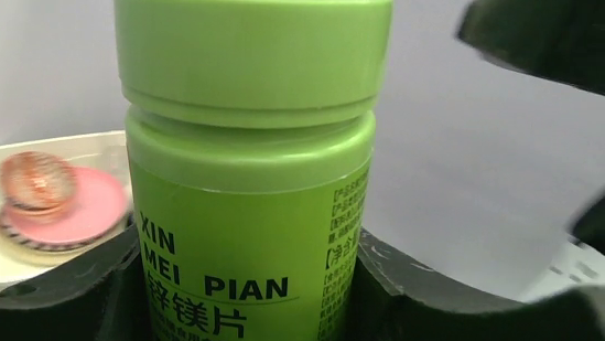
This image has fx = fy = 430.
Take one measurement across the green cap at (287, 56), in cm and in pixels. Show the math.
True size ≈ 4.5 cm
Edge pixels: (118, 53), (383, 59)
Apparent size = √((383 − 118)² + (59 − 53)²) = 265 px
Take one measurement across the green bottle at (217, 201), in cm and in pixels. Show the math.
True size ≈ 4.4 cm
Edge pixels: (136, 201), (363, 201)
Apparent size = 363 − 136 = 227 px
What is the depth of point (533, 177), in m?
0.623
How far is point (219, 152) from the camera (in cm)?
6.7
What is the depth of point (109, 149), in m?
0.838
